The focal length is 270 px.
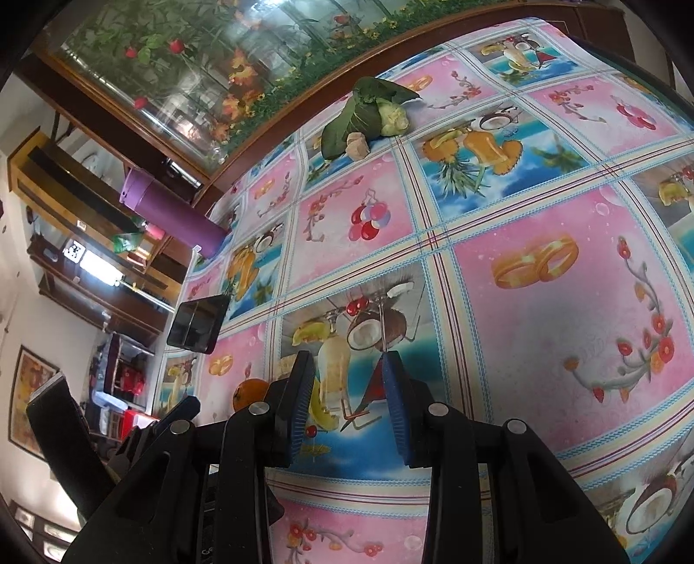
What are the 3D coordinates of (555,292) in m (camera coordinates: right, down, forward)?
(0.106, 0.001, 0.103)

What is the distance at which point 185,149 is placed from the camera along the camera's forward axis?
1099 mm

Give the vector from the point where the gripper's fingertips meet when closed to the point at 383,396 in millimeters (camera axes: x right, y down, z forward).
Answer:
(20, 22, 9)

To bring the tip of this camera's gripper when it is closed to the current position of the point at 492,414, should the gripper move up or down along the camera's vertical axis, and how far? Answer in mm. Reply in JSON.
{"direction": "down", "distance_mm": 21}

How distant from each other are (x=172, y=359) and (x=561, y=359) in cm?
46.5

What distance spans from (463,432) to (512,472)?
21mm

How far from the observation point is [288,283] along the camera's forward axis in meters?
0.243

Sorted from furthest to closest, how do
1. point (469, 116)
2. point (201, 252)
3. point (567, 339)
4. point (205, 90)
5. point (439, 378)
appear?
point (205, 90) > point (201, 252) > point (469, 116) > point (439, 378) > point (567, 339)

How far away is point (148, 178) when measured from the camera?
1.060 feet

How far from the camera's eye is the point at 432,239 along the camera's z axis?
0.166m

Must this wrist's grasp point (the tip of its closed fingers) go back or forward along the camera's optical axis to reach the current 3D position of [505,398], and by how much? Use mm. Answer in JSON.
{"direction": "back", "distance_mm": 30}

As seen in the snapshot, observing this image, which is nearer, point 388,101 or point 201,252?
point 388,101

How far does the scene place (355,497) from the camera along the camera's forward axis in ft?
0.379

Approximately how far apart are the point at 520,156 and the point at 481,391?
0.165 m

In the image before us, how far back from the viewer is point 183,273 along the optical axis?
75.70 inches

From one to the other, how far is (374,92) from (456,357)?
261mm

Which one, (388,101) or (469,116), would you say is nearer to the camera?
(469,116)

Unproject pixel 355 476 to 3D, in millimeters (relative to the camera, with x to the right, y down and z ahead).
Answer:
(6, 104, 123)

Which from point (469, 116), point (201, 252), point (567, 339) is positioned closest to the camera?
point (567, 339)

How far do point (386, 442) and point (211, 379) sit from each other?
0.215m

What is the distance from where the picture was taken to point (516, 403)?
95mm

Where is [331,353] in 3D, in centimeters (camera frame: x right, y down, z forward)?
(-0.9, 4.2, 17.4)

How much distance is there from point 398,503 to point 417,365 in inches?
3.02

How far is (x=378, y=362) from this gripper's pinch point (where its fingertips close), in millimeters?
29

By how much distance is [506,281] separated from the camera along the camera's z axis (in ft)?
0.405

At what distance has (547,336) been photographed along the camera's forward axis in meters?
0.098

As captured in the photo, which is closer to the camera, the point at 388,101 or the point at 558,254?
the point at 558,254
